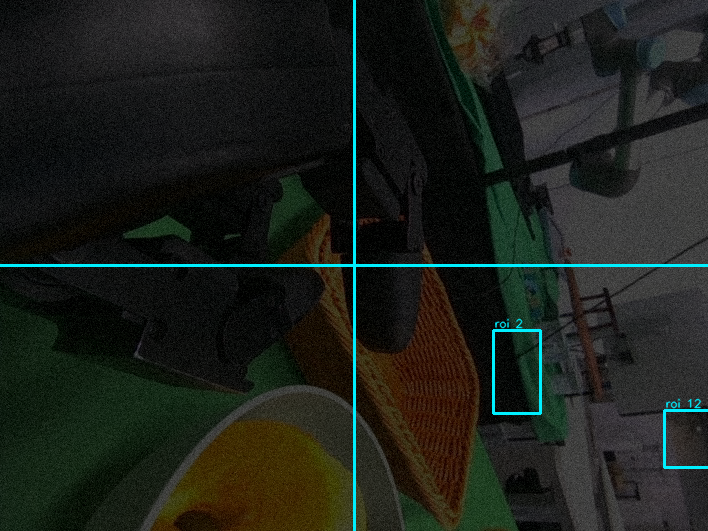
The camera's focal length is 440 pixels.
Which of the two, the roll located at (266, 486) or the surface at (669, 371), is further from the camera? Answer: The surface at (669, 371)
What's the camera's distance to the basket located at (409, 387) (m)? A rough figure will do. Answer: ~0.50 metres
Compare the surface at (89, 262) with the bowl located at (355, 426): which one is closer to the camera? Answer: The surface at (89, 262)
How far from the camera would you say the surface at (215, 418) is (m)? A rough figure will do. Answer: ~0.20 metres
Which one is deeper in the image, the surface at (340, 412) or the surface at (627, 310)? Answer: The surface at (627, 310)
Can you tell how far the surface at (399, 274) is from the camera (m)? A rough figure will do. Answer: ~0.14 metres
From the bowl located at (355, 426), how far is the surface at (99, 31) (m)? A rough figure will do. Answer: ~0.26 metres
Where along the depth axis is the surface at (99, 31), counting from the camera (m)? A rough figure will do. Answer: ~0.05 metres
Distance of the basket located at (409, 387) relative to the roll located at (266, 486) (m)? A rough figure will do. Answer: ~0.31 metres
